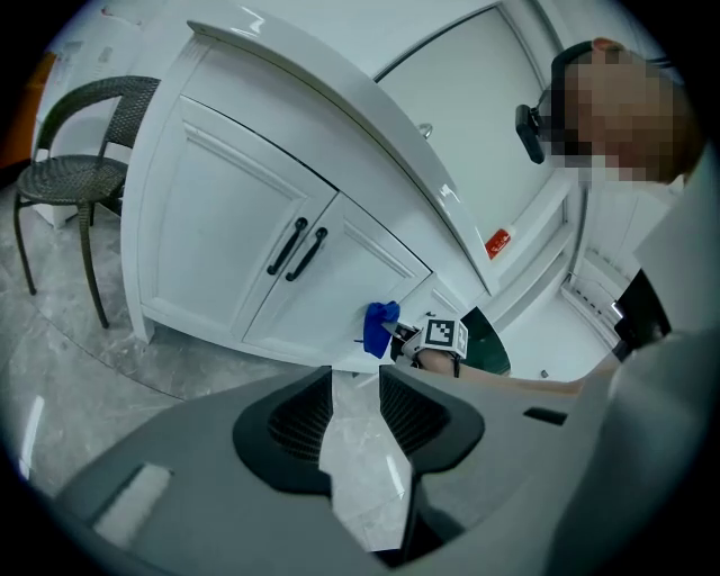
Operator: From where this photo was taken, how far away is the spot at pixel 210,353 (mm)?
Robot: Approx. 451 mm.
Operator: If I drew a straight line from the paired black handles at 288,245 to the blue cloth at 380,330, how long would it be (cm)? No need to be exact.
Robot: Approx. 29 cm.
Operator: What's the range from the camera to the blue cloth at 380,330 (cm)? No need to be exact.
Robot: Approx. 41 cm.
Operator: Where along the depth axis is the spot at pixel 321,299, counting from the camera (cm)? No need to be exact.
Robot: Approx. 38 cm.
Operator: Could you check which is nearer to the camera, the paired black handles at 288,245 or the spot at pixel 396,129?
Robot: The spot at pixel 396,129.
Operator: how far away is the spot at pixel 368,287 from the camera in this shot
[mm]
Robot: Approx. 388 mm.
